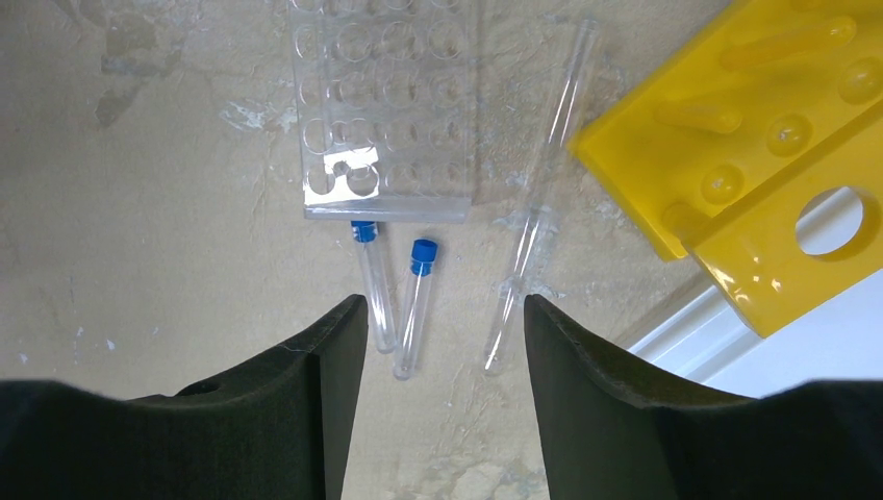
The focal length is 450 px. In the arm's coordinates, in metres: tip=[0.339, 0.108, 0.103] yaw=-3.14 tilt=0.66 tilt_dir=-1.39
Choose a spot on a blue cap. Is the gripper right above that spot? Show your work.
Blue cap: pixel (424, 252)
Going straight down, the gripper lands at: (471, 242)
Offset right in the picture ≈ -0.024 m
Offset up in the picture ≈ -0.003 m
Picture right, in the arm's axes = (cos(yaw), sin(yaw)) = (cos(-3.14), sin(-3.14)) = (-1.000, -0.002)
Picture up, in the arm's axes = (-sin(yaw), cos(yaw)) = (0.002, -1.000)
Move = offset right * picture right + offset up * picture up = -0.024 * (-1.000, -0.002) + (-0.003) * (0.002, -1.000) = (0.024, 0.003) m
New position = tip + move = (0.339, 0.108) + (0.024, 0.003) = (0.363, 0.111) m
Length of the move = sqrt(0.024^2 + 0.003^2) = 0.024 m
Lined up (within 0.02 m)? 0.024 >= 0.02, so no
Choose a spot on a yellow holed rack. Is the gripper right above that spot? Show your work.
Yellow holed rack: pixel (746, 130)
Going straight down, the gripper lands at: (471, 242)
Offset right in the picture ≈ 0.119 m
Offset up in the picture ≈ 0.057 m
Picture right, in the arm's axes = (cos(yaw), sin(yaw)) = (cos(-3.14), sin(-3.14)) = (-1.000, -0.002)
Picture up, in the arm's axes = (-sin(yaw), cos(yaw)) = (0.002, -1.000)
Move = offset right * picture right + offset up * picture up = 0.119 * (-1.000, -0.002) + 0.057 * (0.002, -1.000) = (-0.119, -0.057) m
New position = tip + move = (0.339, 0.108) + (-0.119, -0.057) = (0.220, 0.051) m
Length of the move = sqrt((-0.119)^2 + (-0.057)^2) = 0.132 m
Lined up (within 0.02 m)? 0.132 >= 0.02, so no
